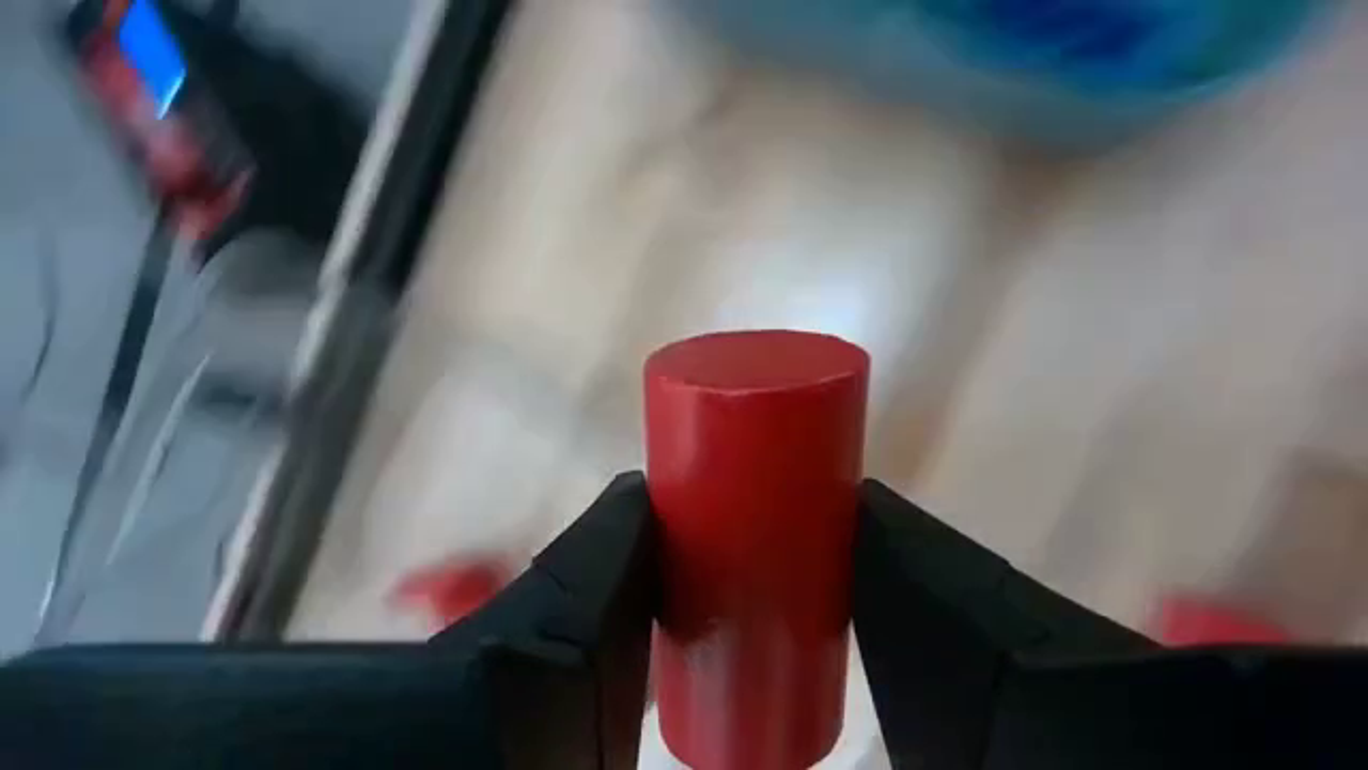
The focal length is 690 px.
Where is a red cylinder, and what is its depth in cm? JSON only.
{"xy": [753, 392], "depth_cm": 8.3}
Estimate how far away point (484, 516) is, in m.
0.295
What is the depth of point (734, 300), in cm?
26.3
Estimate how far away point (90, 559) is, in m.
0.373
